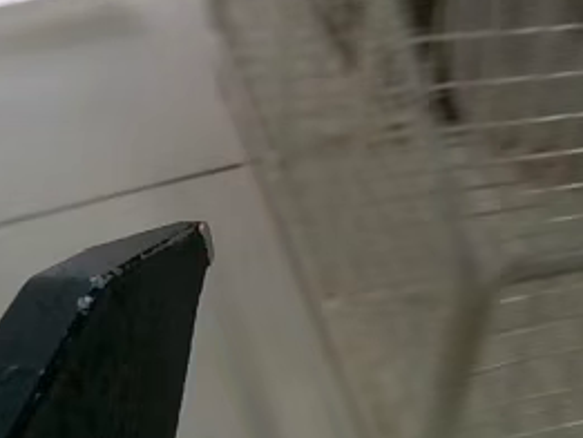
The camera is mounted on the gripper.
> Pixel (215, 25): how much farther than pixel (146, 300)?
266 mm
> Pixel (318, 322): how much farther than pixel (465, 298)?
112 mm
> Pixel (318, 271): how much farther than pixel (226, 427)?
34 mm
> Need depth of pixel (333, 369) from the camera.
226 mm
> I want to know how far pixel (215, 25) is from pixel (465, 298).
248 mm
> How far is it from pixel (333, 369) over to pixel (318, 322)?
16 mm
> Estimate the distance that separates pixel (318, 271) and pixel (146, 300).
166 mm
